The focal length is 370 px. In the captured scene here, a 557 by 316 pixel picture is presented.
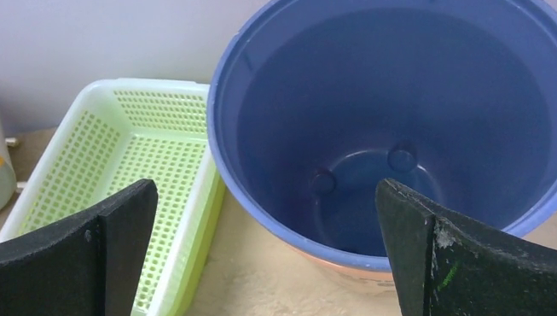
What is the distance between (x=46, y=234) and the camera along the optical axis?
0.089m

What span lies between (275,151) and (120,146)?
14.28 inches

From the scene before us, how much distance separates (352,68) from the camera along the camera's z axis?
382 mm

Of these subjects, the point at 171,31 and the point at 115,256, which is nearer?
the point at 115,256

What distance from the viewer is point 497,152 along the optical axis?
0.341m

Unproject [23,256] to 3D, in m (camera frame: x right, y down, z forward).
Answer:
(-0.051, 0.020, 0.072)

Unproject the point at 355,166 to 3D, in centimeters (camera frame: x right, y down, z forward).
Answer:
(10.5, 1.1, 50.9)

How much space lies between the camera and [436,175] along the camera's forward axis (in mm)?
471

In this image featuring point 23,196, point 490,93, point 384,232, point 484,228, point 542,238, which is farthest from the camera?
point 23,196

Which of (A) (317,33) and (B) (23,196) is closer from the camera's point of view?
(A) (317,33)

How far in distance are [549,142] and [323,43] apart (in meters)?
0.197

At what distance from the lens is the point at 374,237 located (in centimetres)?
46.5

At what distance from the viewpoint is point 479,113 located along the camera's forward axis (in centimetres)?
35.4

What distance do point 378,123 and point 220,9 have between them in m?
0.262

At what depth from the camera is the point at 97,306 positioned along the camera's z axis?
0.320 feet

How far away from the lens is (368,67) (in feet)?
1.260

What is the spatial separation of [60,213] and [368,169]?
453mm

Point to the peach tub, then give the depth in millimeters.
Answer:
(404,108), 439 millimeters
